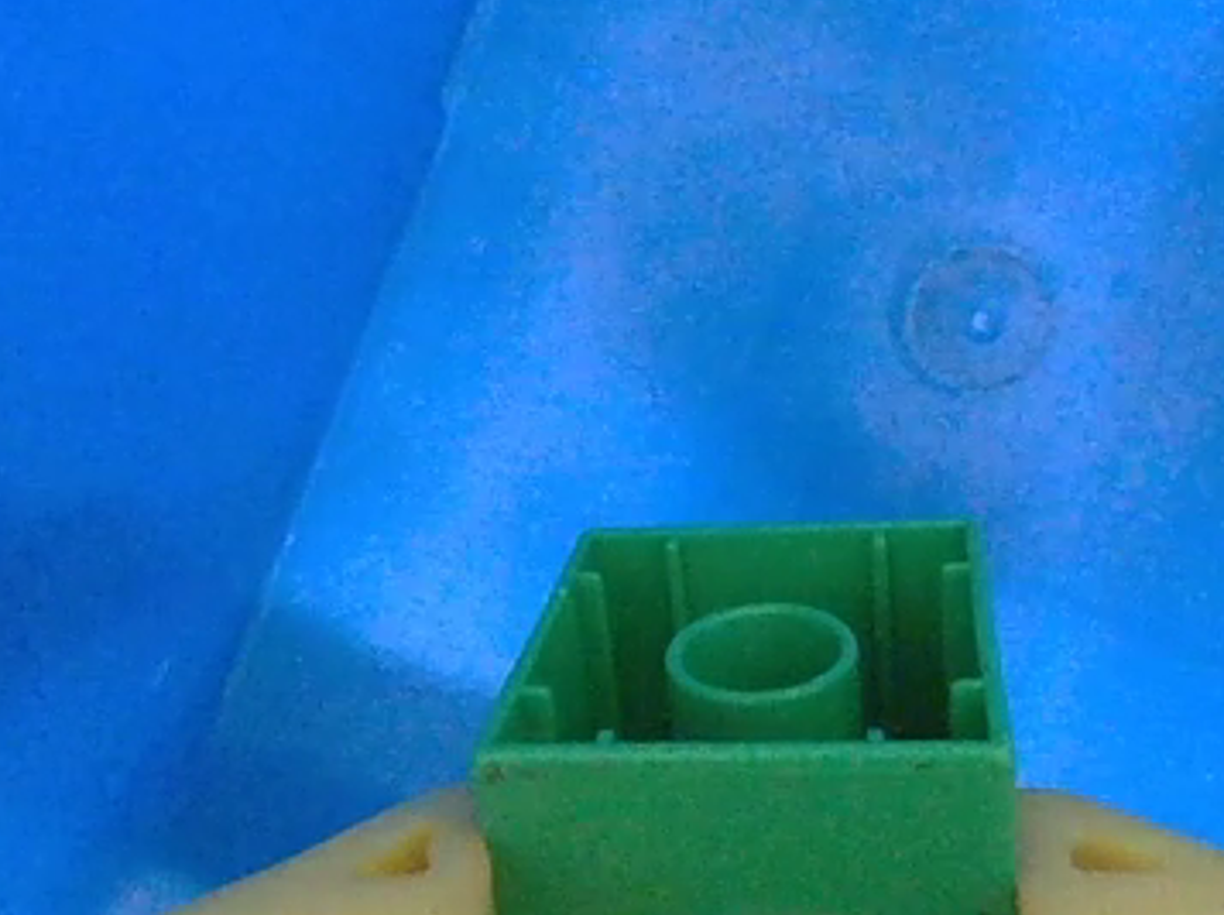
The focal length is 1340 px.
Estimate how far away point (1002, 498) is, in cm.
14.9
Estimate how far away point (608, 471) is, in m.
0.149
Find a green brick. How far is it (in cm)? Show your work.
Pixel: (752, 820)
Edge pixels: (492, 851), (1016, 851)
Apparent span = 1016 - 492 = 524 px
True span ≈ 3.1 cm
Depth = focal length · true span / apparent span = 1340 · 3.1 / 524 = 7.9 cm
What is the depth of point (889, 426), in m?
0.149
